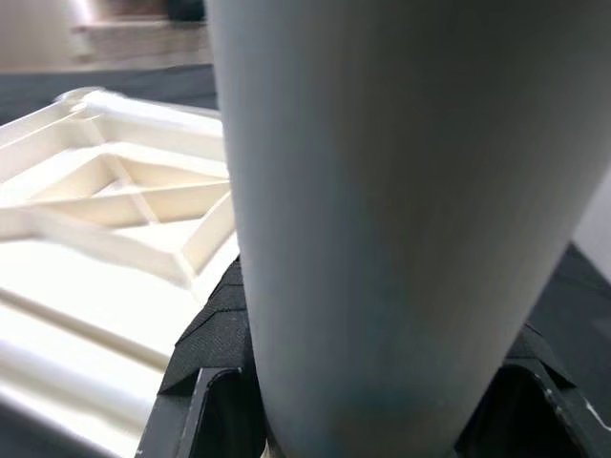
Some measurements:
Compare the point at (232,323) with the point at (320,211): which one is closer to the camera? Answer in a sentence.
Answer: It looks like the point at (320,211) is nearer.
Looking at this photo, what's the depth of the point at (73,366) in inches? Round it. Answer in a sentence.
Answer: Its depth is about 7 inches.
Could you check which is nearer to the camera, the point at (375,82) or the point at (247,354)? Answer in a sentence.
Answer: The closer one is the point at (375,82).
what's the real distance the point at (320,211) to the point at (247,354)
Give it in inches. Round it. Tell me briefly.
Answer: Around 1 inch.
